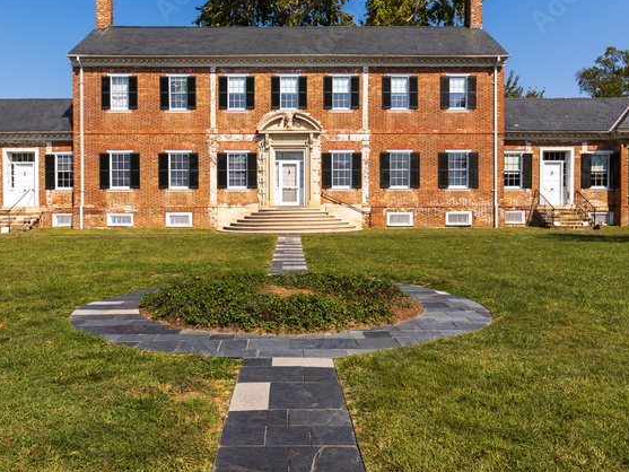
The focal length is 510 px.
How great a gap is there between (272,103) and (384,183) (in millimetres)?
6194

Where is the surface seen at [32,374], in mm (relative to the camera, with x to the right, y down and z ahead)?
(-2494, 1202, 4493)

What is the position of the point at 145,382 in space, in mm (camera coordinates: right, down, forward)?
(-1436, 1213, 4355)

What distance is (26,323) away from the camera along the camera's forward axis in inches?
244

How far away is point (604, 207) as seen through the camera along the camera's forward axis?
24519 mm

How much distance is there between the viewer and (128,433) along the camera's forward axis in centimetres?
345

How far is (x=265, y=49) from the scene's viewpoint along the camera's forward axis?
886 inches

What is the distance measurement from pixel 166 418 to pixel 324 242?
1333 centimetres

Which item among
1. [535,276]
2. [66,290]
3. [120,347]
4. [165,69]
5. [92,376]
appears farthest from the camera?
[165,69]

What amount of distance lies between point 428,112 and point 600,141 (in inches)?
333

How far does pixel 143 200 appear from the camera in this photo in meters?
22.4

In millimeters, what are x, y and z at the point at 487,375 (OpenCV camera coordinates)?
(1475, 1176, 4616)

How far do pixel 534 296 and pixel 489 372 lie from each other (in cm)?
386

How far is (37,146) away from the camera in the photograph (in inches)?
890

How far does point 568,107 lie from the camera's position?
1024 inches

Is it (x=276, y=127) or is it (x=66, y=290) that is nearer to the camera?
(x=66, y=290)

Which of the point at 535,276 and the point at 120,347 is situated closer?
the point at 120,347

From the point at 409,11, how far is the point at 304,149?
1299cm

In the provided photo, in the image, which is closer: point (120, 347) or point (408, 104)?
point (120, 347)

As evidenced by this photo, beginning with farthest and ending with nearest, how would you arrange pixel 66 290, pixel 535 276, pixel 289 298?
pixel 535 276 → pixel 66 290 → pixel 289 298

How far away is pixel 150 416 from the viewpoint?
371cm

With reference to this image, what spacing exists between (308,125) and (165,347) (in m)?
18.0

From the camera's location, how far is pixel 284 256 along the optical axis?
13.1m
